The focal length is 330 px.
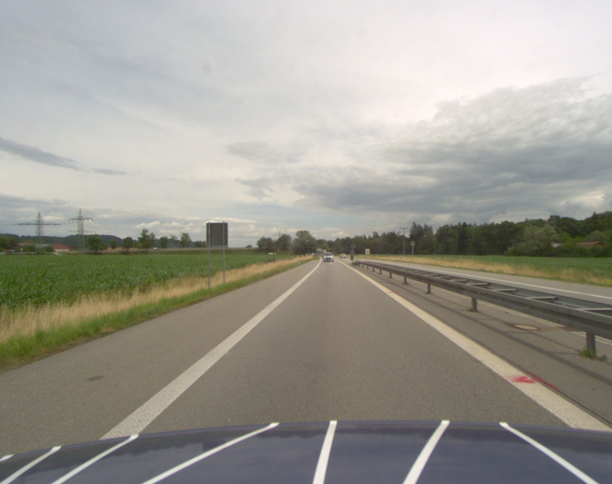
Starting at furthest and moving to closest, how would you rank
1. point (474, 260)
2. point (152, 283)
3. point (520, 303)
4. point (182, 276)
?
point (474, 260), point (182, 276), point (152, 283), point (520, 303)

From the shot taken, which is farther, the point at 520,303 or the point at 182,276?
the point at 182,276

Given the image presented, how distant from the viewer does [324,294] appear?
44.6 feet

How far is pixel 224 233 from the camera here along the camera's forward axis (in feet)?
59.0

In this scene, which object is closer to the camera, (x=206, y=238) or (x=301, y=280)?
(x=206, y=238)

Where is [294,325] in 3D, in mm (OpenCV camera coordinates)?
(-238, 1981, 7784)

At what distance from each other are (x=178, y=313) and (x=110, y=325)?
2490 millimetres

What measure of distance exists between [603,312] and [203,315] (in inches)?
455

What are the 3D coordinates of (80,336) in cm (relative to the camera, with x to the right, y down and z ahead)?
(-440, 187, 688)

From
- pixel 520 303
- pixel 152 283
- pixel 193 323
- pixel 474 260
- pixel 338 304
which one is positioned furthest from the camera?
pixel 474 260

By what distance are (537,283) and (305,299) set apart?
13090mm

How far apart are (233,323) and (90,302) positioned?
563 inches

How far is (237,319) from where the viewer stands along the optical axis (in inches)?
349

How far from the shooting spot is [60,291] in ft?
72.2

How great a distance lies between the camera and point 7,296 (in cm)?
1914

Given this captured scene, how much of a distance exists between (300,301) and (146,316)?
479 centimetres

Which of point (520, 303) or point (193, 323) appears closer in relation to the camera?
point (520, 303)

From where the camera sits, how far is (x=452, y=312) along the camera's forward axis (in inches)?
355

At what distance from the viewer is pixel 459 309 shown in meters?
9.74

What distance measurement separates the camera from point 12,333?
1220 cm

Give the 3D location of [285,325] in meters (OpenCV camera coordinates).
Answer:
(-0.45, 1.98, 7.89)

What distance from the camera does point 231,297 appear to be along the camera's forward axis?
44.5 feet

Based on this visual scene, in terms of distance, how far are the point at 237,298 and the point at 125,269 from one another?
111ft
